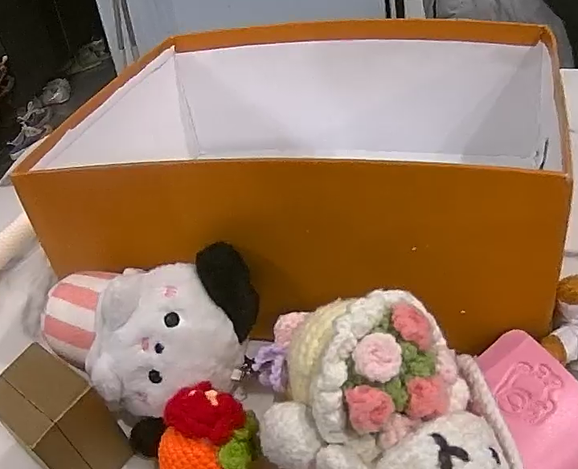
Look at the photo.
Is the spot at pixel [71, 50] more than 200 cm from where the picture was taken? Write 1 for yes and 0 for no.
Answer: 1
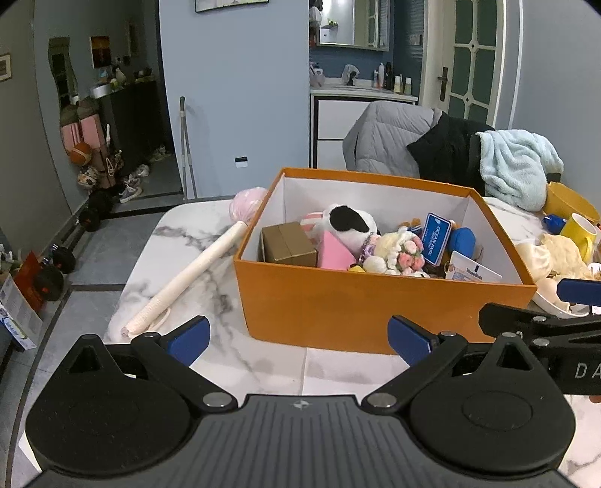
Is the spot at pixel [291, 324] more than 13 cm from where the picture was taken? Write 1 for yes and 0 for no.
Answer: 1
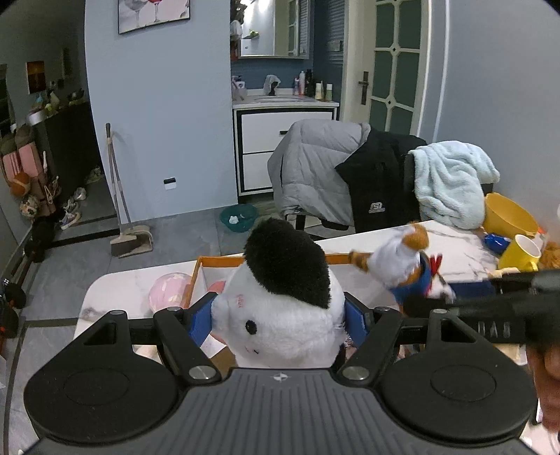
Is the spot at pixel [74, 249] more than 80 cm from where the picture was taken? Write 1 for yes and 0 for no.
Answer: 1
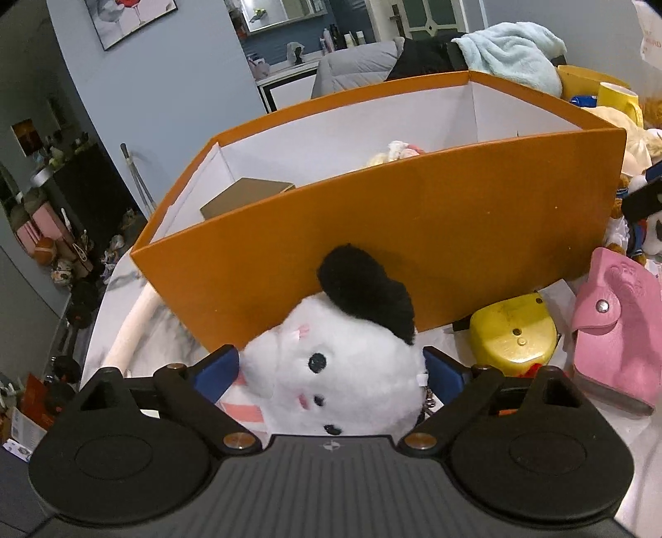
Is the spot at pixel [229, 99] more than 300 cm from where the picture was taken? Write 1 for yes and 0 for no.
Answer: 0
